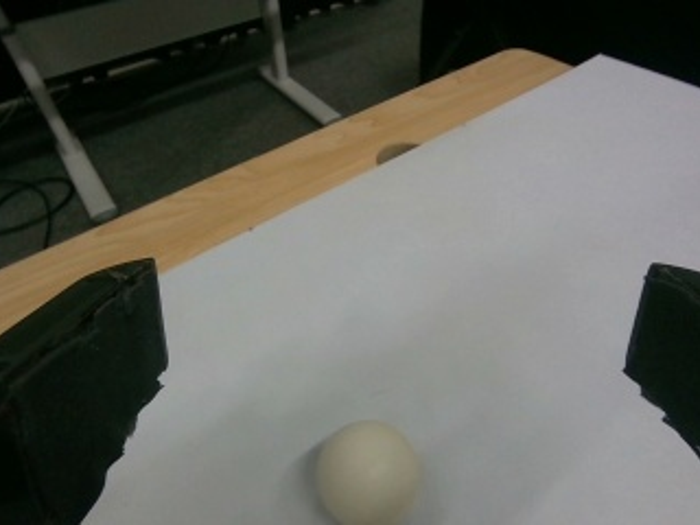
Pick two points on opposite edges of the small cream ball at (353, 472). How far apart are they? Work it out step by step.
True size ≈ 4.0 cm
Opposite edges: (313, 472), (421, 472)
Size in pixels = 421 - 313 = 108 px
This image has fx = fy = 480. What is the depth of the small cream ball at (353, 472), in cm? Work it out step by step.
Distance = focal length × true size / size in pixels = 480 × 4.0 / 108 = 17.8 cm
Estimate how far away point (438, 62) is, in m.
1.449
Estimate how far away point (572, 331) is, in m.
0.251
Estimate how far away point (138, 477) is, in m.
0.204
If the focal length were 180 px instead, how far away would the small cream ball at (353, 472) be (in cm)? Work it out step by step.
Distance = focal length × true size / size in pixels = 180 × 4.0 / 108 = 6.7 cm
